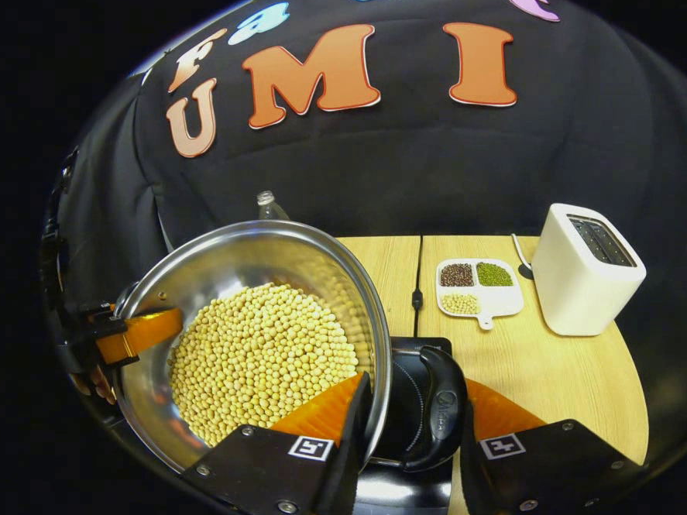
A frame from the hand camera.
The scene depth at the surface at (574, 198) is 44.1 centimeters.
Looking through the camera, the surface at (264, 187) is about 72.3 centimeters away.
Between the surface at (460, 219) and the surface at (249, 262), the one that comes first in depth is the surface at (249, 262).
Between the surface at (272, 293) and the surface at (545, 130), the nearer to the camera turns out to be the surface at (272, 293).
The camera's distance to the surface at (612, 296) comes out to 18.7 centimeters.
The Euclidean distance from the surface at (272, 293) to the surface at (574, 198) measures 71.2 centimeters.
